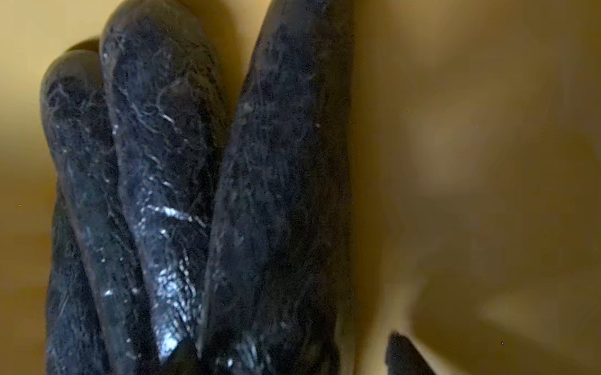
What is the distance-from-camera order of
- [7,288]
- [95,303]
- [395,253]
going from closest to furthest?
[395,253], [95,303], [7,288]

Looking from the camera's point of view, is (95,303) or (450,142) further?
(95,303)

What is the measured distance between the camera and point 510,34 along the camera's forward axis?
83 millimetres

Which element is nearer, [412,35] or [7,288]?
[412,35]

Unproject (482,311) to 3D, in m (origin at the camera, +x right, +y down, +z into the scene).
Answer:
(0.044, 0.028, 0.094)

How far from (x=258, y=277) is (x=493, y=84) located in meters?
0.070

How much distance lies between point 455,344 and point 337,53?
7.5 centimetres

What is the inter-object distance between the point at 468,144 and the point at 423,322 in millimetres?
46

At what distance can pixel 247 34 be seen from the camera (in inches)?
4.89

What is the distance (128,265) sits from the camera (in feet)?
0.408

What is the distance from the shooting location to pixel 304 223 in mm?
86

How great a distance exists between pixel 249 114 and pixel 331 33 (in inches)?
1.10

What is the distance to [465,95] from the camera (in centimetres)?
9.0

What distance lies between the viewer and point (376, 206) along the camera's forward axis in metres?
0.108

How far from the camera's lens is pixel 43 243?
0.172 m

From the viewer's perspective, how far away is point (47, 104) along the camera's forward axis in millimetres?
139

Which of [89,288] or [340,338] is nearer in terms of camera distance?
[340,338]

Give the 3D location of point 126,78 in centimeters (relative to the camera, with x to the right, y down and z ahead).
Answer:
(-5.4, -3.2, 11.2)

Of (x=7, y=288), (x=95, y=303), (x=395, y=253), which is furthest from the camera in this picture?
(x=7, y=288)

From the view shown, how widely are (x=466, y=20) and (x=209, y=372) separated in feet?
0.331

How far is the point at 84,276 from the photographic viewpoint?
14.5 centimetres

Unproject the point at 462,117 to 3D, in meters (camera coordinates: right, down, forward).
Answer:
(0.040, -0.017, 0.091)
